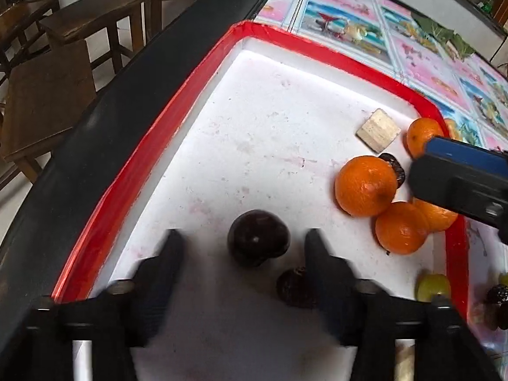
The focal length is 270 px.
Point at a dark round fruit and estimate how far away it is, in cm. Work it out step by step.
Location: (258, 237)
Edges: (228, 250), (284, 224)
Size in pixels = √((284 - 228)² + (250 - 224)²) = 62 px
Actual size ≈ 2.8 cm
Depth = focal length × actual size / size in pixels = 270 × 2.8 / 62 = 12.2 cm
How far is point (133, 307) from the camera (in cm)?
6.8
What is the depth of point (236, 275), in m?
0.126
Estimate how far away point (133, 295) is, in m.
0.073
